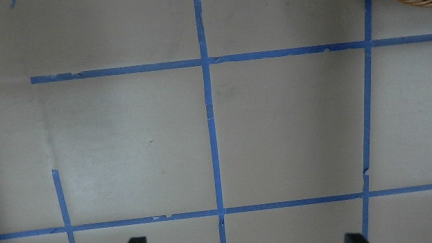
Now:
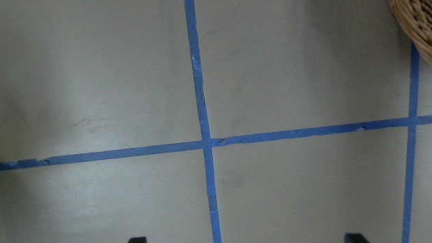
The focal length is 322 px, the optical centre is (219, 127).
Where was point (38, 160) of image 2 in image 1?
[73, 73]
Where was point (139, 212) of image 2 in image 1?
[151, 118]
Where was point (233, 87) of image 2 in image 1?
[225, 14]
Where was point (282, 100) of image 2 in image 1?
[264, 25]
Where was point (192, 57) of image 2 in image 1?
out of view
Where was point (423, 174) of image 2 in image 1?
[379, 90]
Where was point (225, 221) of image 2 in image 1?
[220, 127]
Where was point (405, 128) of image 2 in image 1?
[363, 49]
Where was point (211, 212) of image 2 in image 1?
[209, 119]
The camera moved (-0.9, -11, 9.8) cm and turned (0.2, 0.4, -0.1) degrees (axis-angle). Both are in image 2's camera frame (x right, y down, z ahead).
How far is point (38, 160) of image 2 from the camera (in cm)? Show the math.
Match in image 1: (73, 73)
Lens distortion: small
Corrected for the turn = (73, 73) rotated by (-0.2, -0.4, 0.1) degrees = (70, 74)
Parallax in y = 74 - 160 = -86 px
Pixels from centre = 74 - 127 = -53 px
Depth = (focal length * move down - pixels from centre * move ahead) / parallax = (322 * (-11) - (-53) * 9.8) / (-86) = (-3542 - (-519.4)) / (-86) = -3022.6 / (-86) = 35.1 cm
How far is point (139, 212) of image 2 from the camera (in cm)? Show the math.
Match in image 1: (151, 118)
Lens distortion: small
Corrected for the turn = (151, 118) rotated by (-0.2, -0.4, 0.1) degrees = (149, 119)
Parallax in y = 119 - 212 = -93 px
Pixels from centre = 119 - 127 = -8 px
Depth = (focal length * move down - pixels from centre * move ahead) / parallax = (322 * (-11) - (-8) * 9.8) / (-93) = (-3542 - (-78.4)) / (-93) = -3463.6 / (-93) = 37.2 cm
